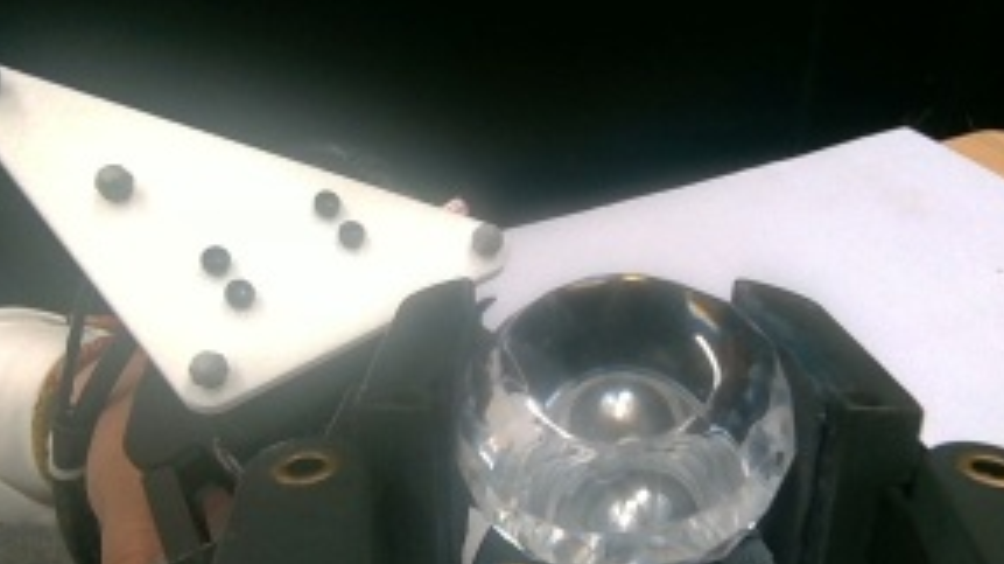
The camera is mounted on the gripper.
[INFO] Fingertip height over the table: 18.5 cm
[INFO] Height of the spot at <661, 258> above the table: 0.0 cm
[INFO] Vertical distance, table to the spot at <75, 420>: 10.8 cm
